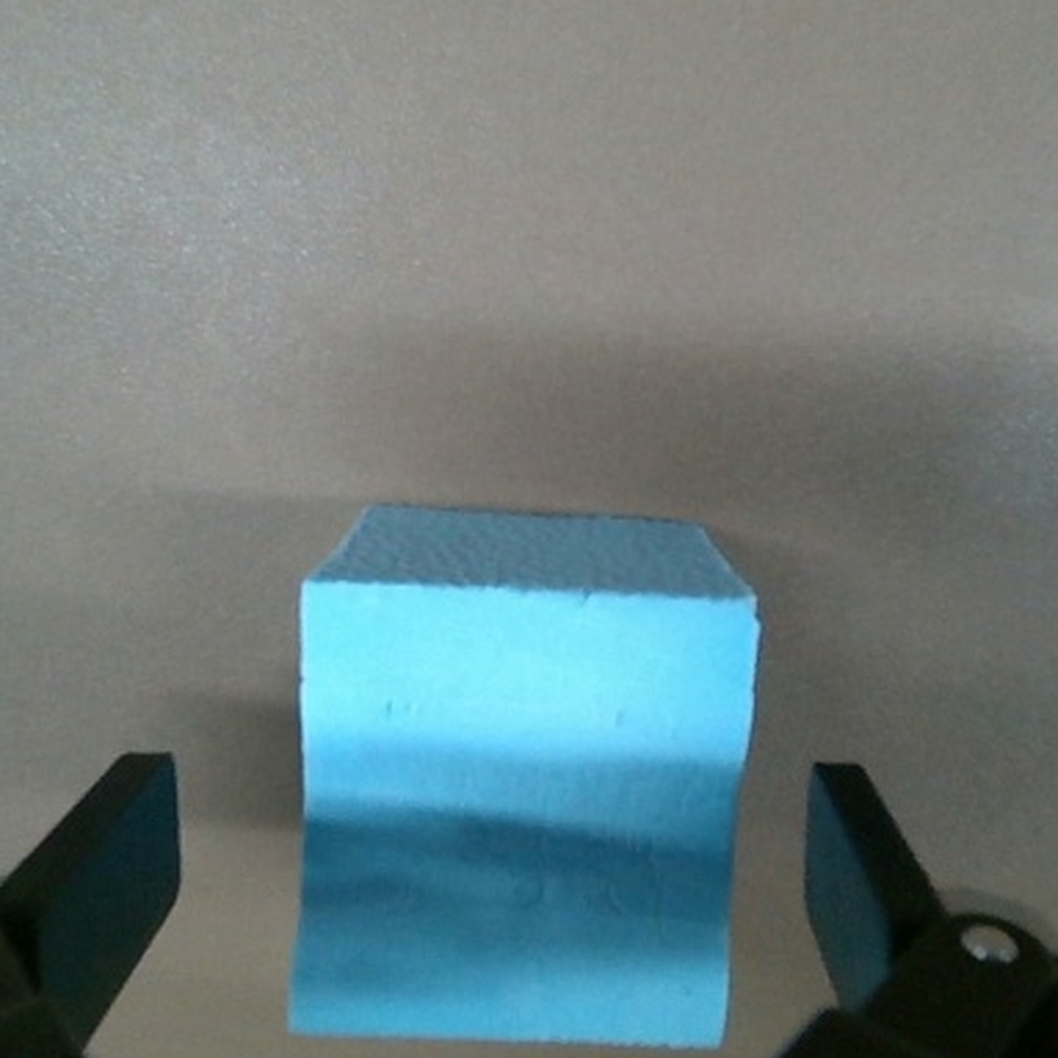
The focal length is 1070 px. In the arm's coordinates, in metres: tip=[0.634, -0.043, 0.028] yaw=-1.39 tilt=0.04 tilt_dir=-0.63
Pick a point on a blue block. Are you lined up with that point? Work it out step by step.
Blue block: pixel (520, 810)
Spot straight below the gripper: (493, 825)
Offset right in the image: about 0.005 m
Offset up in the image: about 0.015 m
Image right, in the arm's axes = (cos(yaw), sin(yaw)) = (cos(-1.39), sin(-1.39)) = (0.180, -0.984)
Image up, in the arm's axes = (-sin(yaw), cos(yaw)) = (0.984, 0.180)
Move = offset right * image right + offset up * image up = 0.005 * (0.180, -0.984) + 0.015 * (0.984, 0.180) = (0.016, -0.002) m
Target = tip + move = (0.634, -0.043) + (0.016, -0.002) = (0.650, -0.045) m
Distance to move = sqrt(0.016^2 + (-0.002)^2) = 0.016 m
Lined up (within 0.02 m)? 0.016 < 0.02, so yes
